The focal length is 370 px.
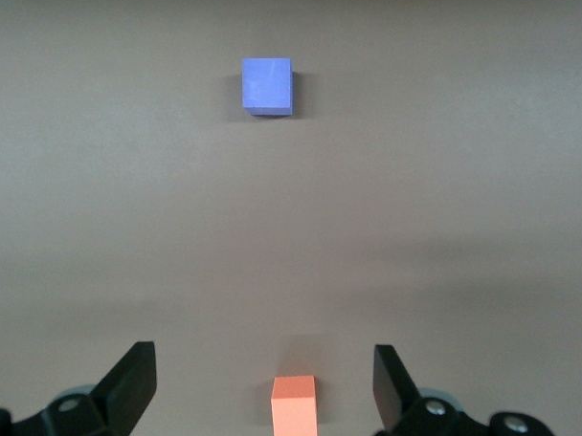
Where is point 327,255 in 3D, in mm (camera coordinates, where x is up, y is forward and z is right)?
(-55, 544, 54)

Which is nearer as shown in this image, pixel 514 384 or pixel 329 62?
pixel 329 62

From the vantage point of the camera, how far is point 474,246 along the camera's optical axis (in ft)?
1.751

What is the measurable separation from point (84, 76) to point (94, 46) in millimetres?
45

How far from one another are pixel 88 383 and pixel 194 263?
0.872 feet

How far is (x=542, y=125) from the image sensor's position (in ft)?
1.672

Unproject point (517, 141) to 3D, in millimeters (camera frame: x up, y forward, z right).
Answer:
(107, 514, 318)

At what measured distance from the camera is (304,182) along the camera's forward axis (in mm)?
532

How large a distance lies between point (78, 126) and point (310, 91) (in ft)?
1.111

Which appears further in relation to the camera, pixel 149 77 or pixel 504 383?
pixel 504 383

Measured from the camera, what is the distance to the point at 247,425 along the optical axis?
1.911ft

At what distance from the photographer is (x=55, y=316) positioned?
0.571m

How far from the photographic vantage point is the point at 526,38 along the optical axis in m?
0.497

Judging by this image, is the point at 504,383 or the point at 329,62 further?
the point at 504,383

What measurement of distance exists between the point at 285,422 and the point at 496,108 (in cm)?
52.6

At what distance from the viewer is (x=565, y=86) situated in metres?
0.502

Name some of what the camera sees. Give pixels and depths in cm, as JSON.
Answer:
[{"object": "orange block", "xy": [296, 407], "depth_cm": 51.1}, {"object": "purple block", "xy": [268, 85], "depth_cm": 45.7}]

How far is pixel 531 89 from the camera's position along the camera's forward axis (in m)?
0.504
